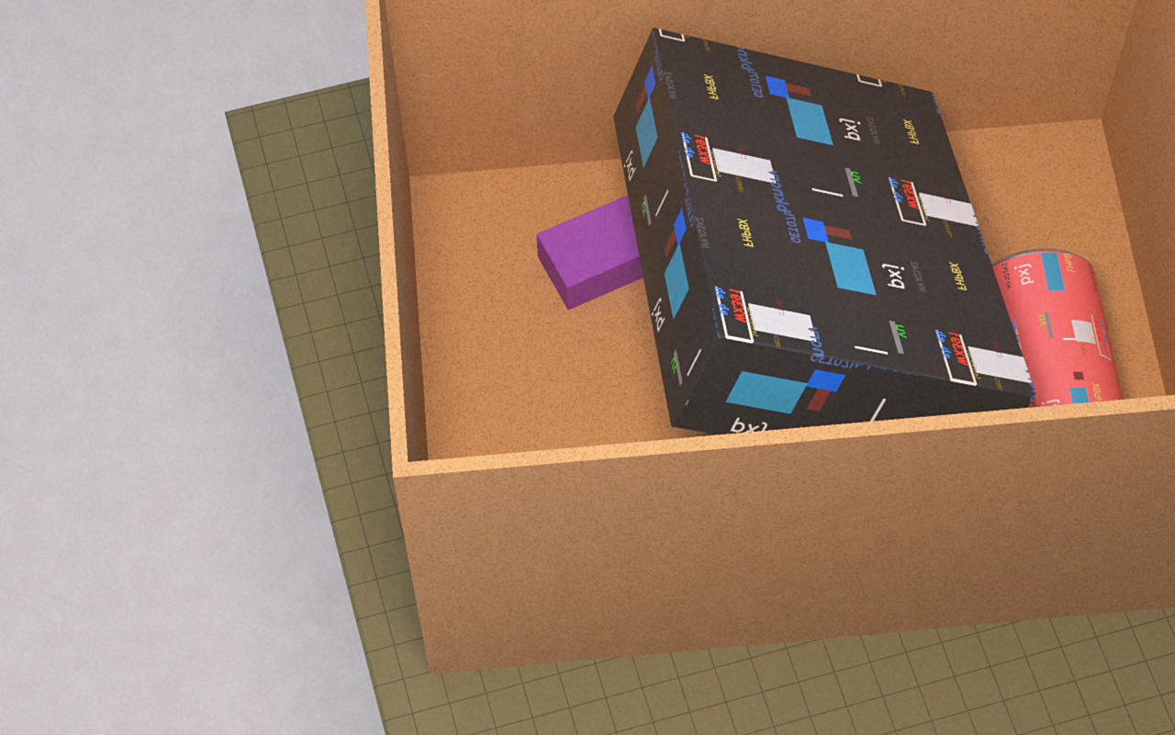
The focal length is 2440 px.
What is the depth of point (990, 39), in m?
1.288
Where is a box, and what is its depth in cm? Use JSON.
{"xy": [806, 245], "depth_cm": 113.7}
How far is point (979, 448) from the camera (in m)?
1.046
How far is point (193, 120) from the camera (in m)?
2.337
